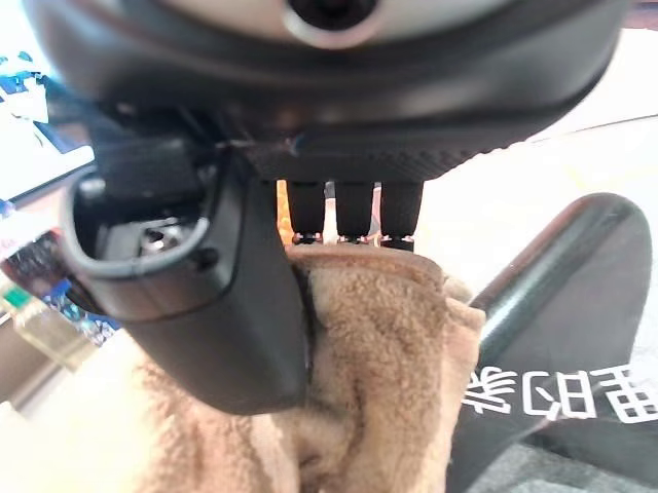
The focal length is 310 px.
Compared with pixel x=112, y=49, pixel x=561, y=376 is farther from the lens by 10.4 cm.
Of pixel x=151, y=305 and pixel x=366, y=301, the one nearer the lens is pixel x=151, y=305.
In this image, the depth of pixel x=293, y=477 is roughly 9.6 cm.
By my estimate, pixel x=315, y=377 is 9.3 cm from the camera.
Relative to the camera, pixel x=626, y=277 sits at a depth of 18.0 cm.
